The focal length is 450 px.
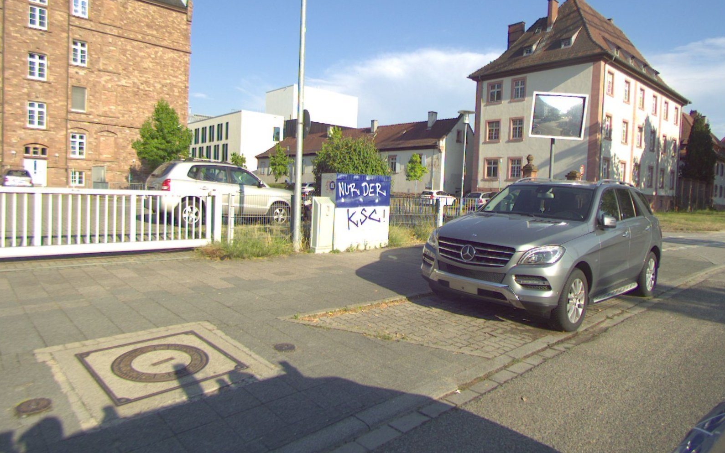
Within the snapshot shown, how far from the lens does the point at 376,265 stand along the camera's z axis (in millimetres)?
8216

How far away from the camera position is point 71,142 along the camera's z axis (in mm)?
38295

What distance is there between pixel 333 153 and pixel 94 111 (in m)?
34.2

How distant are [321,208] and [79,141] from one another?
37.6 meters

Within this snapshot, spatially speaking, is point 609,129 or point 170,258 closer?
point 170,258

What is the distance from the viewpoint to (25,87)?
112ft

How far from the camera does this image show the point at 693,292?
25.0 feet

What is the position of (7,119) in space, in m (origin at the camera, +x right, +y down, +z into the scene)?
(-27.53, -7.94, 33.66)

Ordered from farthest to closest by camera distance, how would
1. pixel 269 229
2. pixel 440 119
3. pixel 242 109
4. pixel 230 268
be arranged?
pixel 242 109 > pixel 440 119 > pixel 269 229 > pixel 230 268

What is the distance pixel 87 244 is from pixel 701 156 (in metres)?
71.2

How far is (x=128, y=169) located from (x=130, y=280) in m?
39.1

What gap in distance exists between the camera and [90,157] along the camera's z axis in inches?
1502

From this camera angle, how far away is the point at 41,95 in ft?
115

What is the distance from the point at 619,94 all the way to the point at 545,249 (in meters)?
37.6

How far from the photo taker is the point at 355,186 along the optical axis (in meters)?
9.80

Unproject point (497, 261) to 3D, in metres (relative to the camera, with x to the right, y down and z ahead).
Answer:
(1.51, 0.37, 5.19)

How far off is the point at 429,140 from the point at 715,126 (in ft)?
135

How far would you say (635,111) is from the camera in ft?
128

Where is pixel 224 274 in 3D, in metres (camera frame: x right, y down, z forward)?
(-2.08, 0.70, 6.79)

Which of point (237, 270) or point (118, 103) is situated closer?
point (237, 270)

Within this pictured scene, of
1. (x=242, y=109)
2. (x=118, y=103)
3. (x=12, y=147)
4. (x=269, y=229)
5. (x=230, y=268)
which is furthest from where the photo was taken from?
(x=242, y=109)

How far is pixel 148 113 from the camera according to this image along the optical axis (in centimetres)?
4094
